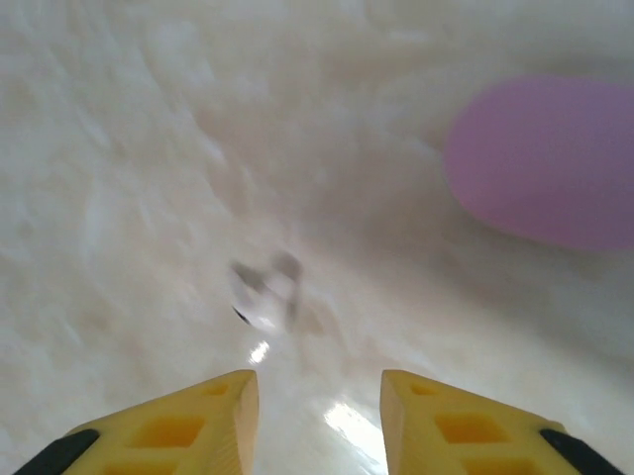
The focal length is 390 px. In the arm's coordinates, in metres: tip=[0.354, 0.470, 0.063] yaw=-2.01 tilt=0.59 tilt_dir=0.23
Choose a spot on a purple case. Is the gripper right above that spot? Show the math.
Purple case: pixel (546, 164)
Spot straight below the gripper: (373, 339)
Gap right in the image ~ 0.052 m
Gap up in the image ~ 0.054 m
Image right, in the arm's axes = (cos(yaw), sin(yaw)) = (cos(-2.01), sin(-2.01)) = (-0.425, -0.905)
Image up, in the arm's axes = (-sin(yaw), cos(yaw)) = (0.905, -0.425)
Move = gap right * image right + gap up * image up = 0.052 * (-0.425, -0.905) + 0.054 * (0.905, -0.425) = (0.027, -0.070) m
New position = tip + move = (0.354, 0.470) + (0.027, -0.070) = (0.381, 0.400) m
Length of the move = sqrt(0.027**2 + (-0.070)**2) = 0.075 m
Lined up (within 0.02 m)? 0.075 >= 0.02, so no
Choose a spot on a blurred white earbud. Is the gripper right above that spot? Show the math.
Blurred white earbud: pixel (264, 291)
Spot straight below the gripper: (373, 339)
Gap right in the image ~ -0.044 m
Gap up in the image ~ 0.016 m
Image right, in the arm's axes = (cos(yaw), sin(yaw)) = (cos(-2.01), sin(-2.01)) = (-0.425, -0.905)
Image up, in the arm's axes = (-sin(yaw), cos(yaw)) = (0.905, -0.425)
Move = gap right * image right + gap up * image up = -0.044 * (-0.425, -0.905) + 0.016 * (0.905, -0.425) = (0.033, 0.033) m
New position = tip + move = (0.354, 0.470) + (0.033, 0.033) = (0.387, 0.503) m
Length of the move = sqrt(0.033**2 + 0.033**2) = 0.047 m
Lined up (within 0.02 m)? 0.047 >= 0.02, so no
